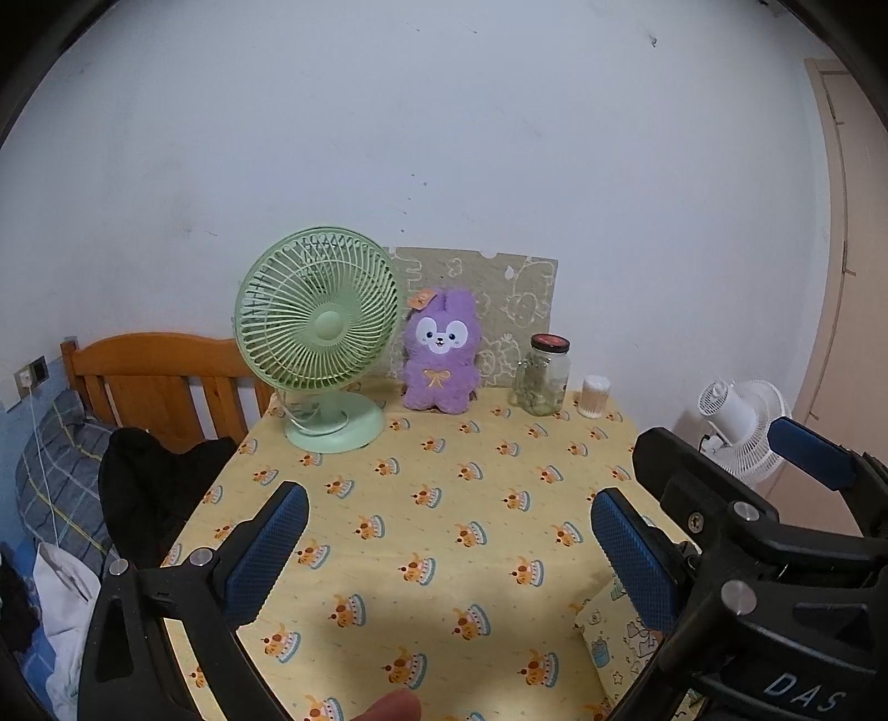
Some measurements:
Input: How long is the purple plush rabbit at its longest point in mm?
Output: 221 millimetres
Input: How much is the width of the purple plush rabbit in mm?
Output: 120 millimetres
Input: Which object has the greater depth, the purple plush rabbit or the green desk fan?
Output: the purple plush rabbit
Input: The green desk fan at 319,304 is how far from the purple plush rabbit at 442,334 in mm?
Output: 266 millimetres
